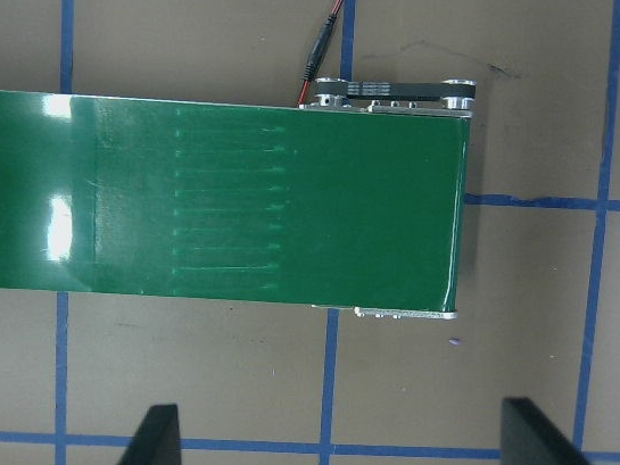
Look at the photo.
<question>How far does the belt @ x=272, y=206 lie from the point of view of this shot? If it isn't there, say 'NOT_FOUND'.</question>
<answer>40.1 centimetres</answer>
